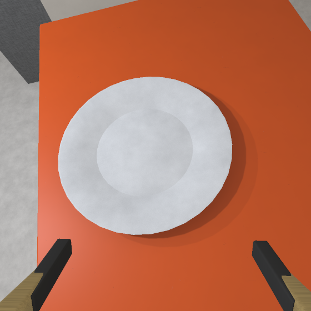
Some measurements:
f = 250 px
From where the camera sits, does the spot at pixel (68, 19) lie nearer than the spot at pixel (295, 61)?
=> No
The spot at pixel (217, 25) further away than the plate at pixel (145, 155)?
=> Yes
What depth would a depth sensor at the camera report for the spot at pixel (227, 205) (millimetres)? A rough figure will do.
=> 353 millimeters
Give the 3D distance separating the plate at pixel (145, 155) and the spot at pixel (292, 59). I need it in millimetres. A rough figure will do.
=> 314 millimeters
